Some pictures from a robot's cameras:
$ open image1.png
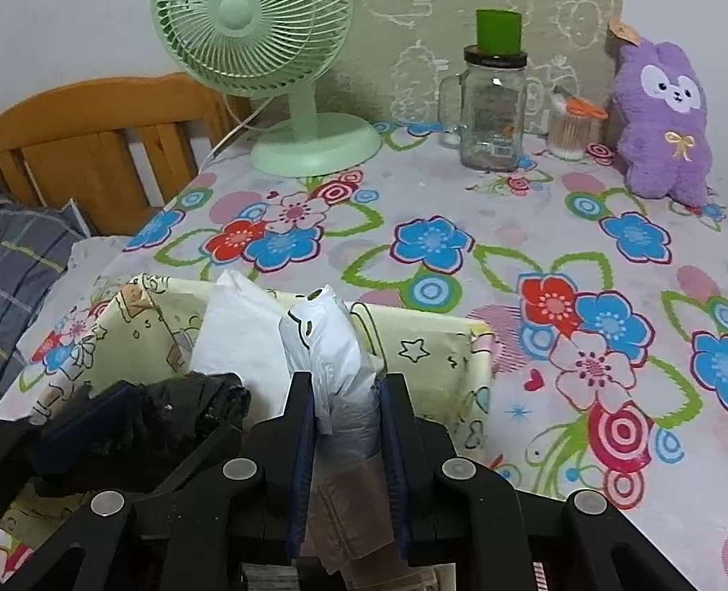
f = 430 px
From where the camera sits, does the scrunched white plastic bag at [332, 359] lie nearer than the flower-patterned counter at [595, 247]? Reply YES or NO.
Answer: YES
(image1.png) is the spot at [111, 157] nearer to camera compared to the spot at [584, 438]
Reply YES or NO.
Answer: NO
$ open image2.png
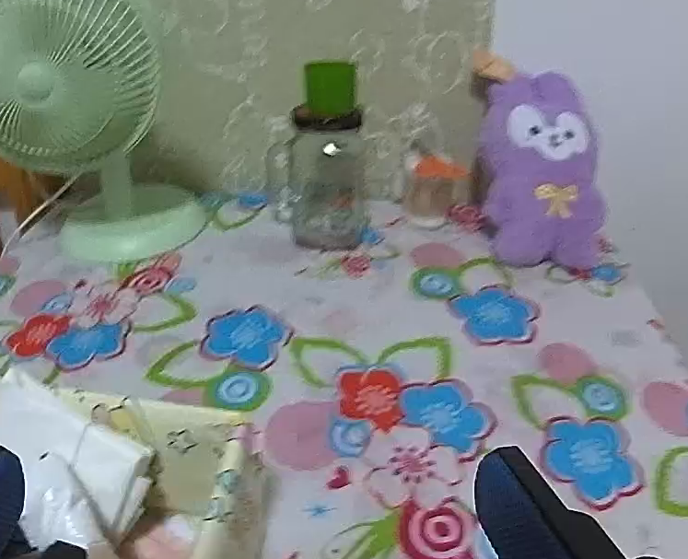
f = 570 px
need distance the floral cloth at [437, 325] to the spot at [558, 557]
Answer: Best guess: 40.9 centimetres.
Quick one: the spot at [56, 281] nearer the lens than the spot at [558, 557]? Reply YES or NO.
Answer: NO
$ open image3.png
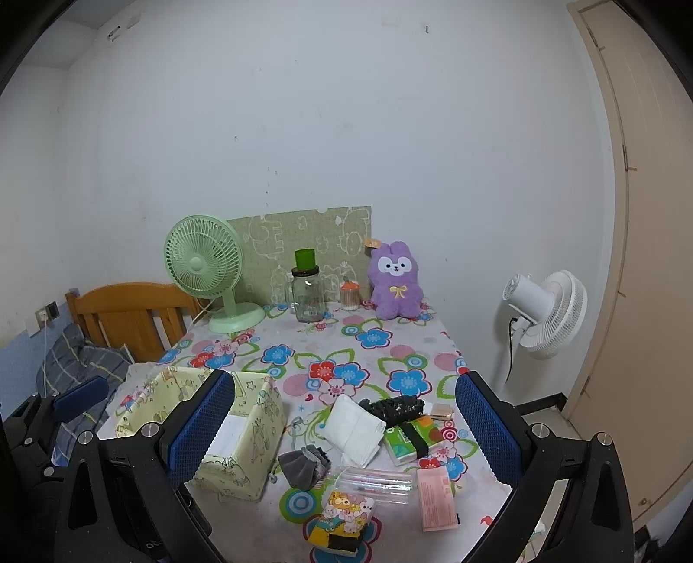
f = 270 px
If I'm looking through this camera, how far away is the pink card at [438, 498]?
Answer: Somewhere near 23.2 centimetres.
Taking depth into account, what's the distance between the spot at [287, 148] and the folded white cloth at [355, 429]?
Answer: Roughly 72.3 centimetres in a straight line.
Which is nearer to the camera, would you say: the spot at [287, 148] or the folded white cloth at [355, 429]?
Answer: The nearer one is the folded white cloth at [355, 429].
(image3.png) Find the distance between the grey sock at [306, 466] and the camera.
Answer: About 27.5 centimetres from the camera.
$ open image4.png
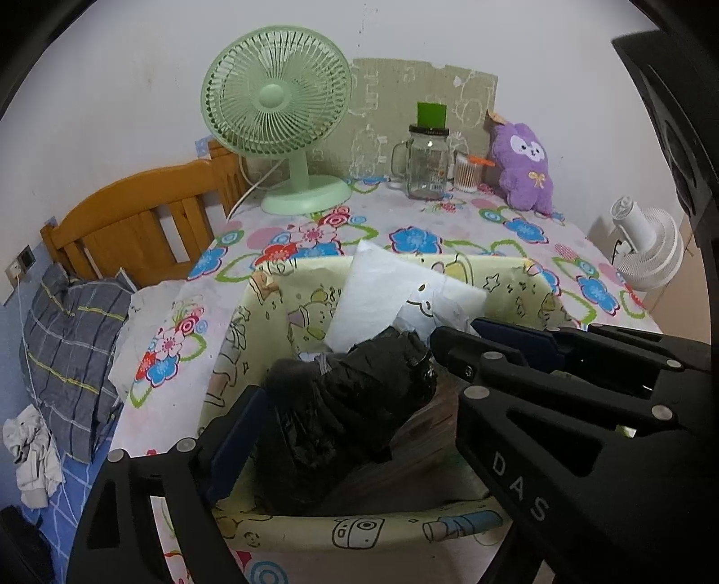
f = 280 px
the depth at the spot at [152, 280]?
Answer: 69.9 centimetres.
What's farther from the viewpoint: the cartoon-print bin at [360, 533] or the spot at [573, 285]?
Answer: Probably the spot at [573, 285].
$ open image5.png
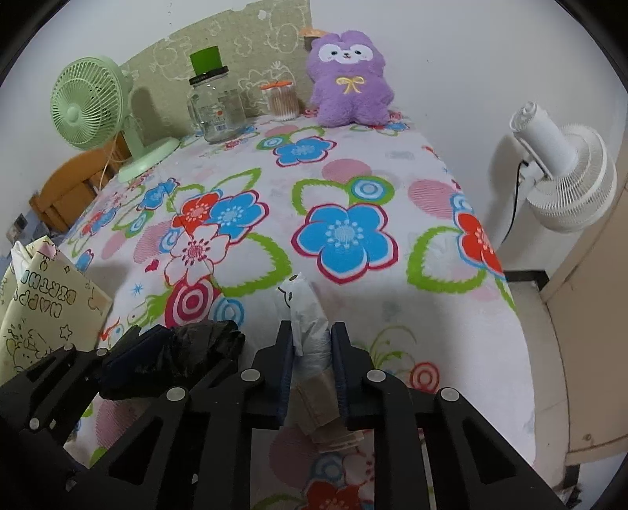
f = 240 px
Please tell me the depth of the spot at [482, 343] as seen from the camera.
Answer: The camera is 11.7 centimetres from the spot at [482, 343].
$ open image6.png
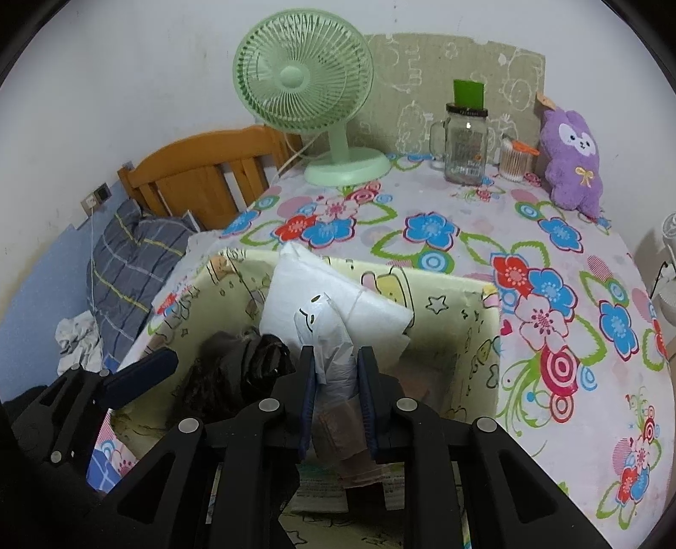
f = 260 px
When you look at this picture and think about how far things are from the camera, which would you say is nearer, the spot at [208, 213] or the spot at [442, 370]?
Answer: It looks like the spot at [442, 370] is nearer.
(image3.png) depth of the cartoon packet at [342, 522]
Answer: About 20.6 centimetres from the camera.
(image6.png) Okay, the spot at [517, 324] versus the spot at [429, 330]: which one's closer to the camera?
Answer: It looks like the spot at [429, 330] is nearer.
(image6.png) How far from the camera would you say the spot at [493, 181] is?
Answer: 41.1 centimetres, roughly.
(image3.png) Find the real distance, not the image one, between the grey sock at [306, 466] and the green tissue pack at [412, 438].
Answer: ~14.3 centimetres
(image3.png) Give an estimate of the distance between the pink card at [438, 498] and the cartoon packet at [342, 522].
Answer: About 11.4 centimetres apart.
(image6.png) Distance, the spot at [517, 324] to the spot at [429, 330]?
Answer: 12.4 centimetres
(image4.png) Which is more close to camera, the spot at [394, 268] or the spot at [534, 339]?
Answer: Pretty sure it's the spot at [534, 339].
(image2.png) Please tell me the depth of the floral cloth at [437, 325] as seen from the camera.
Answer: Roughly 48.9 centimetres from the viewpoint.
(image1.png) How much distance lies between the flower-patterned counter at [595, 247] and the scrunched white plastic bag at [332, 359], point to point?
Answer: Around 34.6 centimetres, point to point.
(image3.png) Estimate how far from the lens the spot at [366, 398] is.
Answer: The depth is 42.8 centimetres.
